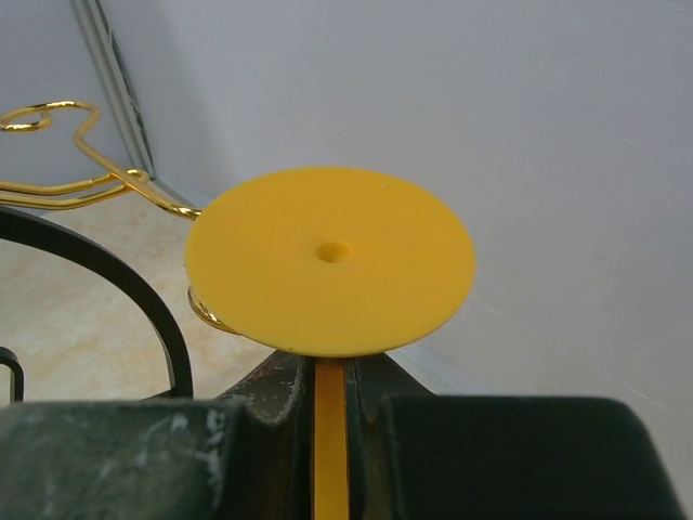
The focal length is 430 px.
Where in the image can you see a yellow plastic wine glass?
[330,260]

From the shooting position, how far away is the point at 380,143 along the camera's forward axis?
345 mm

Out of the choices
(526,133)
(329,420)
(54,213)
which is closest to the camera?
(329,420)

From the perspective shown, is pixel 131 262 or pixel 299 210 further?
pixel 131 262

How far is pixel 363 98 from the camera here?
0.34 meters

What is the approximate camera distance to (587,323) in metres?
0.27

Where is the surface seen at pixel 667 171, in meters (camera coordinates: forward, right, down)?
(0.203, 0.155, -0.044)

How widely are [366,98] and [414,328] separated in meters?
0.28

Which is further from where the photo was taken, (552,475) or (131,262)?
(131,262)

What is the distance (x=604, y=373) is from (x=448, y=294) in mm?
239

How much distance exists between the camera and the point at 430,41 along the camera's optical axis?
0.27 meters

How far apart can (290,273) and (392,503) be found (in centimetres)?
7.5

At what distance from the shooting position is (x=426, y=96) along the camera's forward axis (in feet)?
0.95

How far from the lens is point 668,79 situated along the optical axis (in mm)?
187

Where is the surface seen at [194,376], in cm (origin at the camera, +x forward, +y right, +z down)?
(40.2, -14.5, 10.7)

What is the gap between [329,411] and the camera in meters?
0.09

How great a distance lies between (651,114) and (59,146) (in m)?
0.84

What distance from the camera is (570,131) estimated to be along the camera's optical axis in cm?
22.9
